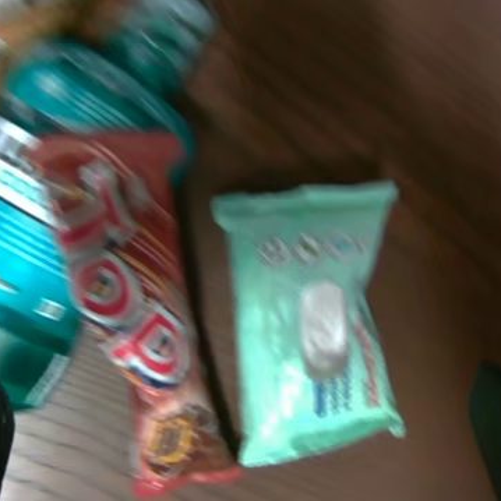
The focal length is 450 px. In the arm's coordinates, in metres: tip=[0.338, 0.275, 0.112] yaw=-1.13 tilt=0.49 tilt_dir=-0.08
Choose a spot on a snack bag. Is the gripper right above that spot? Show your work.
Snack bag: at (304, 230)
Where the gripper would land: (171, 336)
Offset right in the image: about 0.061 m
Offset up in the image: about 0.043 m
Image right, in the arm's axes = (cos(yaw), sin(yaw)) = (cos(-1.13), sin(-1.13)) = (0.427, -0.904)
Image up, in the arm's axes = (-sin(yaw), cos(yaw)) = (0.904, 0.427)
Move = offset right * image right + offset up * image up = 0.061 * (0.427, -0.904) + 0.043 * (0.904, 0.427) = (0.065, -0.037) m
Goal = tip + move = (0.338, 0.275) + (0.065, -0.037) = (0.403, 0.238) m
Length of the move = sqrt(0.065^2 + (-0.037)^2) = 0.075 m
Lined up (within 0.02 m)? 0.075 >= 0.02, so no
